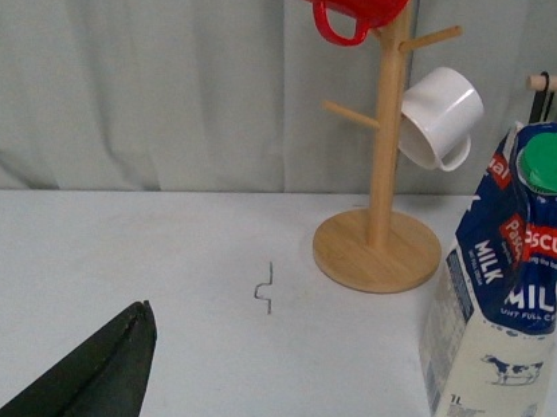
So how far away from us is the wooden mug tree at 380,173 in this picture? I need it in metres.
Depth: 0.470 m.
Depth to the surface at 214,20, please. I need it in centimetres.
49.1 cm from the camera.
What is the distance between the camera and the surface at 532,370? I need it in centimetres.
Roughly 31.3 cm.
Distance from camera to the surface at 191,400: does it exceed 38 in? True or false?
false
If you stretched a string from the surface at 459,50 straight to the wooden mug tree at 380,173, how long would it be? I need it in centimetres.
~14.3 cm
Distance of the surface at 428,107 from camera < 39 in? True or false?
true
